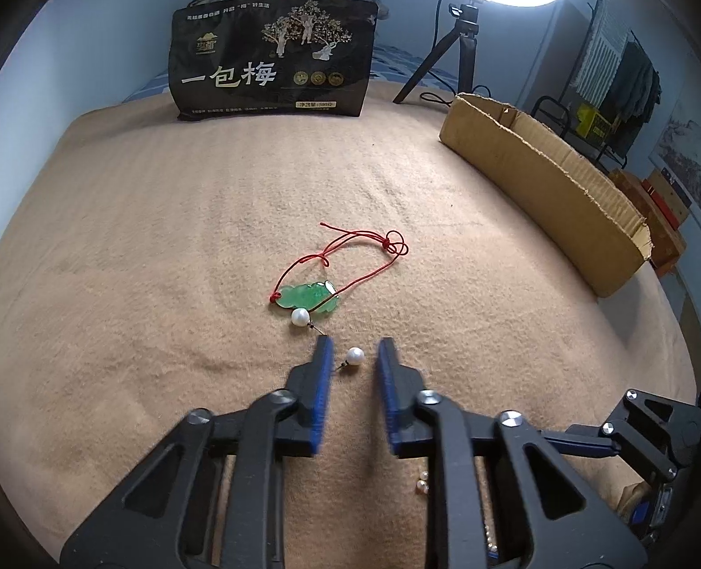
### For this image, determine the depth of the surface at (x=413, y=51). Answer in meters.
1.146 m

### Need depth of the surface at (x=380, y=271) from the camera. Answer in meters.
0.155 m

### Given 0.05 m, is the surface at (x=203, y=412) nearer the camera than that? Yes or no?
no

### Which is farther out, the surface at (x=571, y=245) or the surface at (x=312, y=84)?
the surface at (x=312, y=84)

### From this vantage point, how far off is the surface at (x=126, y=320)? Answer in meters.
0.111 m

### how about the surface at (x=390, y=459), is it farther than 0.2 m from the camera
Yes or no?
no

